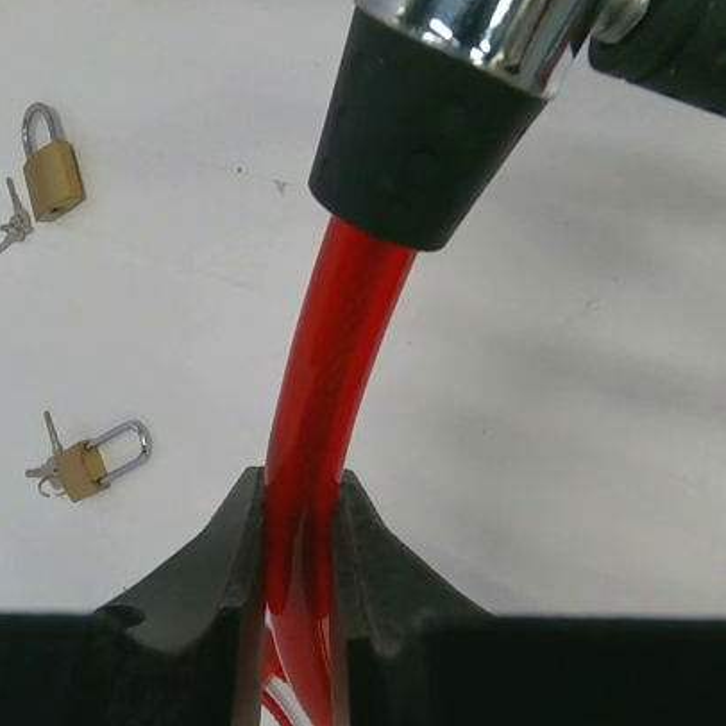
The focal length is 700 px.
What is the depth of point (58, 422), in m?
0.413
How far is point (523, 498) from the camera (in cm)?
25.0
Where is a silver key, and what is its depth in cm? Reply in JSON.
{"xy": [18, 227], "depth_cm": 39.8}
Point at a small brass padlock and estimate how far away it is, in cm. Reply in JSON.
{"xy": [54, 183], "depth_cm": 35.8}
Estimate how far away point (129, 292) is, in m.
0.355
